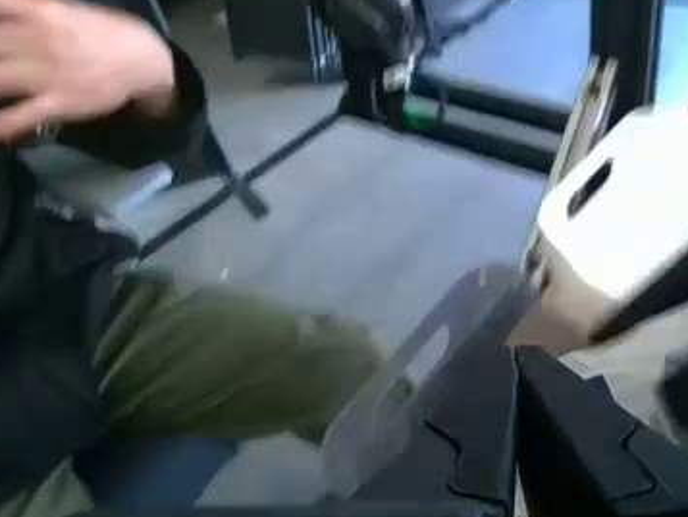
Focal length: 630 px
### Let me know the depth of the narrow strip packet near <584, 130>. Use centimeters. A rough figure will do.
Approx. 38 centimeters

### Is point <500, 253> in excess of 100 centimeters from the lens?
Yes

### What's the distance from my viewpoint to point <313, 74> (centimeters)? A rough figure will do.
Approx. 268 centimeters

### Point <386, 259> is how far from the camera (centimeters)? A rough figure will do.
Approx. 172 centimeters

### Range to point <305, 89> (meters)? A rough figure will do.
Approx. 2.61 meters

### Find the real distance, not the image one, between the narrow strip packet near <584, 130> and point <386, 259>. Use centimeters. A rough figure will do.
Approx. 135 centimeters

